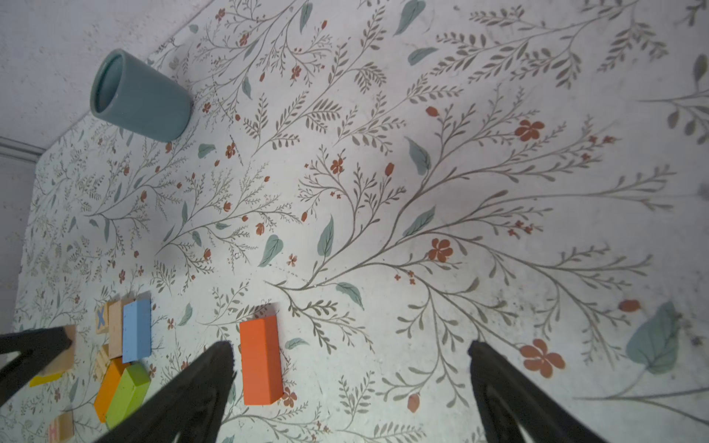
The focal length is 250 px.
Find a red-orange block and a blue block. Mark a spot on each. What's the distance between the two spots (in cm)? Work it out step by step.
Red-orange block: at (259, 351), depth: about 20.2 cm
Blue block: at (136, 311), depth: about 28.6 cm
Gap across the image: about 17.4 cm
Depth gap = 28.6 - 20.2 = 8.4 cm
Distance = sqrt(gap across the image^2 + depth gap^2) = sqrt(17.4^2 + 8.4^2) = 19.3 cm
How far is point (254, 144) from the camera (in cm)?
26.5
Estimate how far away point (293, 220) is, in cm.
22.7
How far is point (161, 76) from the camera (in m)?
0.296
